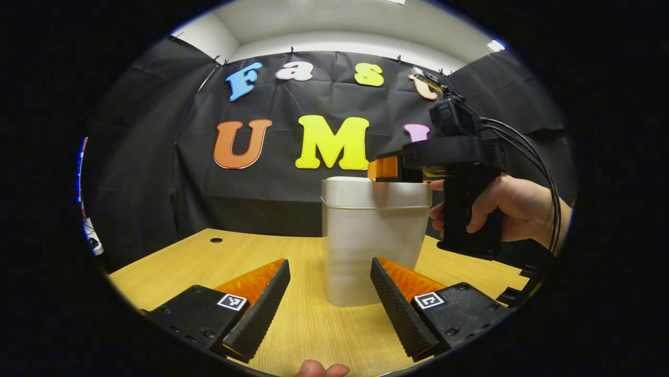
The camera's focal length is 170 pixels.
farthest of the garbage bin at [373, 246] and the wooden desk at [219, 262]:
the wooden desk
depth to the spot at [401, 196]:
9 in
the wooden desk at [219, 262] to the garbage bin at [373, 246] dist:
17 in
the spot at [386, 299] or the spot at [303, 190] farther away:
the spot at [303, 190]
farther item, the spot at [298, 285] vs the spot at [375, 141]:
the spot at [375, 141]
